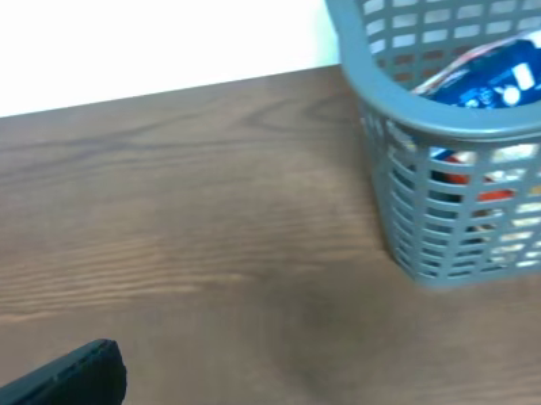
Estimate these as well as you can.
how much farther is the white wall at (99, 27) compared to pixel (423, 355)
(Unit: metres) Digits only. -> 0.225
How far back from the lens is pixel (189, 365) (metres)? Digits only. -> 0.439
How far into the scene is pixel (64, 68), counting from the camera (metres)? Digits only. -> 0.673
the camera and pixel (506, 98) less than 0.1 m apart? Yes or no? -> no
Is distance camera to pixel (396, 178) smaller than 0.4 m? Yes or no? -> yes
Depth to pixel (30, 2), please. (Unit: metres) Digits only. -> 0.595
distance camera pixel (39, 253)
(Unit: metres) Digits only. -> 0.556
